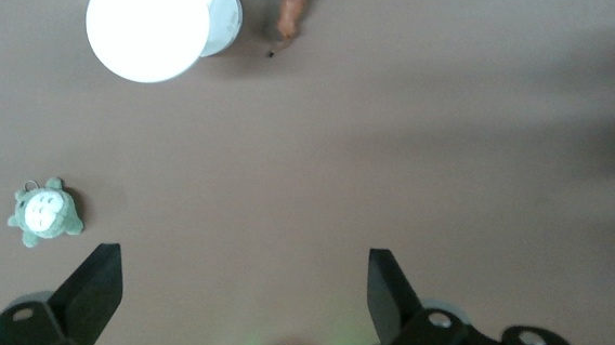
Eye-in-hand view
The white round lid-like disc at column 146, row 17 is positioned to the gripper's left.
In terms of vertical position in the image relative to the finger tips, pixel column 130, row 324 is further down.
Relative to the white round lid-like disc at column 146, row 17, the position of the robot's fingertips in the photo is lower.
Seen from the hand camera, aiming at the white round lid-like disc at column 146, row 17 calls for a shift up.
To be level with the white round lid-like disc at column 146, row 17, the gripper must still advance 0.243 m.
